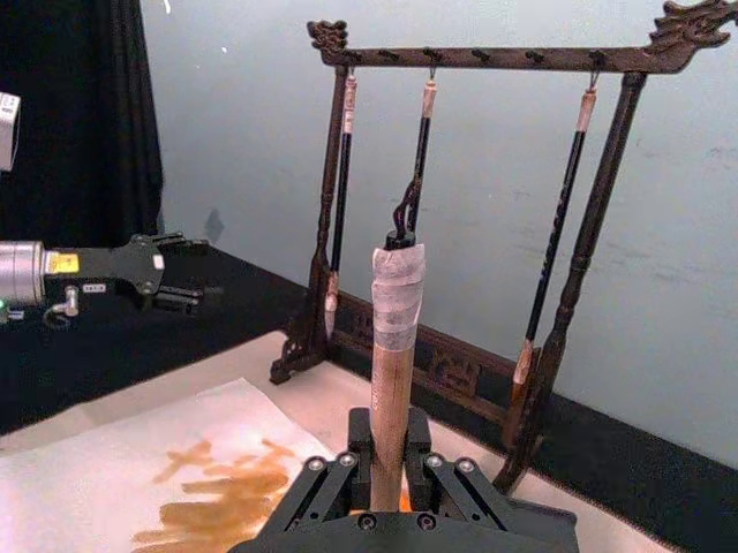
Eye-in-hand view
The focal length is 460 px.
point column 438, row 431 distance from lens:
17.5 in.
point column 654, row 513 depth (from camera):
14.8 in.
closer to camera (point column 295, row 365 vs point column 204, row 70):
Point column 295, row 365.
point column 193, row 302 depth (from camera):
16.6 in.
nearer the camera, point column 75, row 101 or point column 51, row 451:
Point column 51, row 451.
